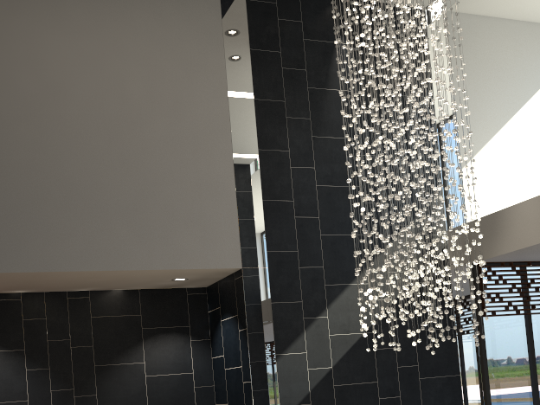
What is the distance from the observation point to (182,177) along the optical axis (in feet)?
26.0

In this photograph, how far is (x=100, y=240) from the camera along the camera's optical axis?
744 centimetres

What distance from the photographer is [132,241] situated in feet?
24.8

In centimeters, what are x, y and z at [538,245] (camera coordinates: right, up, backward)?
(288, -47, -810)

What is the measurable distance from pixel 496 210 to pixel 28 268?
5585 millimetres

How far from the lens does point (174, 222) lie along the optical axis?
25.5 feet

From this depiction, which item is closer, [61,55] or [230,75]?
[61,55]

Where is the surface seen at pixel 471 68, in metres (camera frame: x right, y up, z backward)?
(2.48, 1.61, -9.74)

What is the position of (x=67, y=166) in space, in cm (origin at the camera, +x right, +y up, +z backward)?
(-199, 34, -751)

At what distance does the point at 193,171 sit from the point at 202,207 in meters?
0.38

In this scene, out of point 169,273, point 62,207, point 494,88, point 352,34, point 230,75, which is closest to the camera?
point 62,207

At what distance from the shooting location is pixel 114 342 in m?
8.48

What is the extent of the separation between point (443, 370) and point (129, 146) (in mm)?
4319

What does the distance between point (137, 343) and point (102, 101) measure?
2728mm

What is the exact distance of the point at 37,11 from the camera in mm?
7822

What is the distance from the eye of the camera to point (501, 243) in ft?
28.0

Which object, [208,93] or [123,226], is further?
[208,93]

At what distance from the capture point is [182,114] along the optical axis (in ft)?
26.6

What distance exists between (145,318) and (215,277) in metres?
1.05

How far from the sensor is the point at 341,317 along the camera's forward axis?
26.9ft

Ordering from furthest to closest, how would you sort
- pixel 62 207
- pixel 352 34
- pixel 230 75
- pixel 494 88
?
pixel 494 88 > pixel 352 34 > pixel 230 75 > pixel 62 207

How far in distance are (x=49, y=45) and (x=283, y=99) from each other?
2.50m

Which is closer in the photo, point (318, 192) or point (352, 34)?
point (318, 192)
